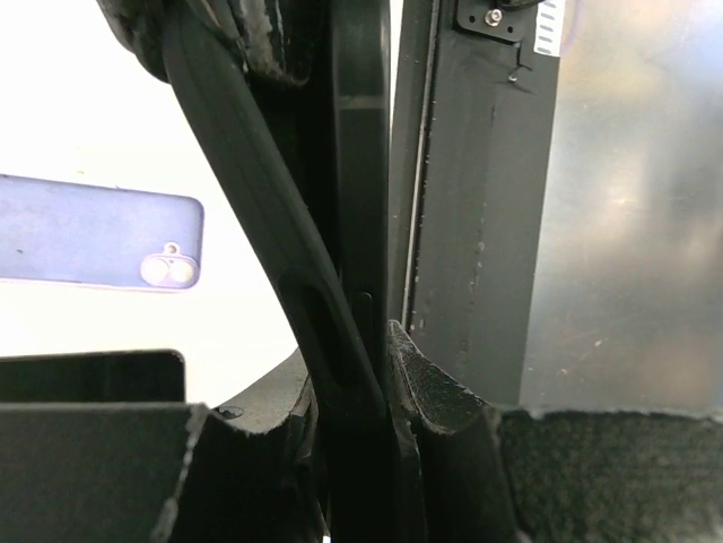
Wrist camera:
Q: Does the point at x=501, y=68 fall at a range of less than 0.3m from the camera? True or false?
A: false
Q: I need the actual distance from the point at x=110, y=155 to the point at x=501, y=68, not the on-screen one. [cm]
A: About 34.1cm, straight-line.
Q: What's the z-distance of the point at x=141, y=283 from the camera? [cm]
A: 33.0cm, roughly.
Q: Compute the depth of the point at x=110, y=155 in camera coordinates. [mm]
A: It's roughly 320mm from the lens.
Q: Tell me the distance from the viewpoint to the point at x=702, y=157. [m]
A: Around 0.495m.
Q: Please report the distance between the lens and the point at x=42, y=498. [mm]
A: That's 30mm.
